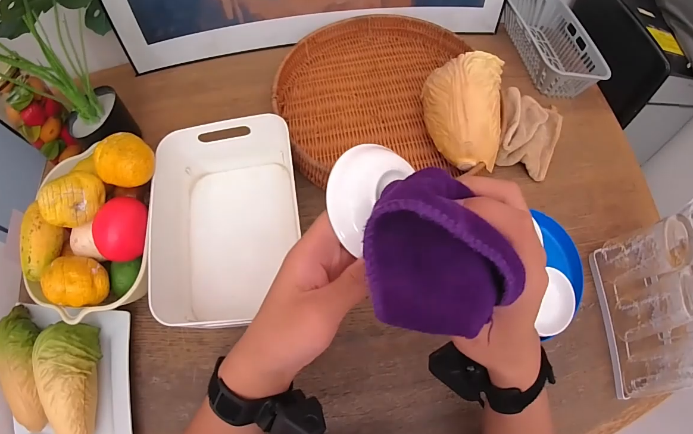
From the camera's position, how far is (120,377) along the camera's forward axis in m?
0.365

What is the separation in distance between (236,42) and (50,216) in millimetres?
418

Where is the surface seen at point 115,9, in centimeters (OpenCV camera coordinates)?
(-37.6, -33.3, 43.8)

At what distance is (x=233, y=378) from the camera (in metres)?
0.239

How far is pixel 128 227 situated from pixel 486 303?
0.361 meters

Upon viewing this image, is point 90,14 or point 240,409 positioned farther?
point 90,14

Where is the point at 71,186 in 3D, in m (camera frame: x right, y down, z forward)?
(-0.310, -0.030, 0.328)

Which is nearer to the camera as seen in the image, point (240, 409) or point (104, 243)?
point (240, 409)

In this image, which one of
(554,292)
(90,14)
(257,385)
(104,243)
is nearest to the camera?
(257,385)

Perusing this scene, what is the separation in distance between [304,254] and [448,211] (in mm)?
103

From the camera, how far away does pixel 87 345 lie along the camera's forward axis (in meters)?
0.340

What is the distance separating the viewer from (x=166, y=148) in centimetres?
40.4

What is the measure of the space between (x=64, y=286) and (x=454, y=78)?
0.548m

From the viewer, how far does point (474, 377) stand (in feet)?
0.896

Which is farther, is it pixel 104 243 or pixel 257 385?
pixel 104 243

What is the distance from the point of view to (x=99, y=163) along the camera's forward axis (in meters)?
0.354

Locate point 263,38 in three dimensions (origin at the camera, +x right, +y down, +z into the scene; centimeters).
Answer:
(-14.0, -30.2, 56.0)

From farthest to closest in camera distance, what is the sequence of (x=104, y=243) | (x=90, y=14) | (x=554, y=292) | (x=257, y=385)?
1. (x=90, y=14)
2. (x=554, y=292)
3. (x=104, y=243)
4. (x=257, y=385)

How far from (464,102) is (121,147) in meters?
0.419

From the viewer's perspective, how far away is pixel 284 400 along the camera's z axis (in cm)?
25.4

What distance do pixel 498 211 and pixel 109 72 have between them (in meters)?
0.718

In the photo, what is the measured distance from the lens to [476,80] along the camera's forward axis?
1.428 feet

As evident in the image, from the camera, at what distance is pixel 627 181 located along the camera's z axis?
488mm
